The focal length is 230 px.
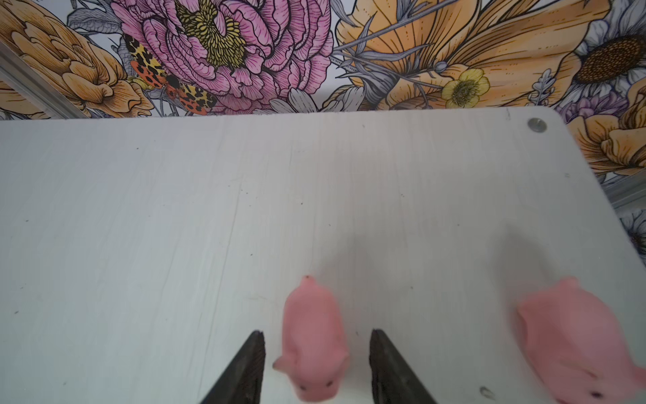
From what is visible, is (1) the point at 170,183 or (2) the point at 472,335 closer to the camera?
(2) the point at 472,335

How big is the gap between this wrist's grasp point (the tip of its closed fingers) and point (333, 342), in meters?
0.009

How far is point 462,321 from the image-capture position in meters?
0.12

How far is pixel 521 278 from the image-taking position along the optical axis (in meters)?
0.12

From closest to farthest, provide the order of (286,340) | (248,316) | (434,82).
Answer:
(286,340) → (248,316) → (434,82)

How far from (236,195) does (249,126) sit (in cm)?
6.3

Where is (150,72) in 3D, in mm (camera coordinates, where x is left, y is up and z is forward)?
(310, 248, 423)

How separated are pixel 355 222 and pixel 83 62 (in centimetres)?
62.2

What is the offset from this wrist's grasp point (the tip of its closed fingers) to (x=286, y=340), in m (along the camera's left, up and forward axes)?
(0.013, -0.003, 0.007)

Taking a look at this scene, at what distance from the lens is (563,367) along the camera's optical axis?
9.1 centimetres

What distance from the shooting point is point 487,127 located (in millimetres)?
171

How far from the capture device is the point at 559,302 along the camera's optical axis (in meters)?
0.10

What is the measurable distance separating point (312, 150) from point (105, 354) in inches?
6.69

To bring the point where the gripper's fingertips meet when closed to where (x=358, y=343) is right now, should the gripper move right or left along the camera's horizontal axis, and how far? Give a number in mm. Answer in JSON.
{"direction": "right", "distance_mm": 23}

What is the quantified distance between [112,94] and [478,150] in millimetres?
691

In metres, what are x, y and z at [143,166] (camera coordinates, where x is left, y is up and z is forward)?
(0.137, 0.035, 0.179)

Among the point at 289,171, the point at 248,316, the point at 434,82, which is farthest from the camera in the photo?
the point at 434,82

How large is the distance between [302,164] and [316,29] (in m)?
0.24

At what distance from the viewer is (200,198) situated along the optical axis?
6.41 inches

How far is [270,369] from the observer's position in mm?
115

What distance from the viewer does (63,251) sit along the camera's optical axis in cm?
15.3

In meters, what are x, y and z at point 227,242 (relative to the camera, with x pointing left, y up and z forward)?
(0.058, -0.018, 0.147)

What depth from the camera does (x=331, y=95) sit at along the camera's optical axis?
1.247ft

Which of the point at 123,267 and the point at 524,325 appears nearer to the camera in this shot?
the point at 524,325

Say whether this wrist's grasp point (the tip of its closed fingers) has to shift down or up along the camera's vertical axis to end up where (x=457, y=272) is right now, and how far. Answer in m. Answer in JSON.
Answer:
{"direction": "up", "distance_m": 0.019}

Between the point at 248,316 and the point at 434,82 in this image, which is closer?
the point at 248,316

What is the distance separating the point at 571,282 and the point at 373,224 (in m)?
0.09
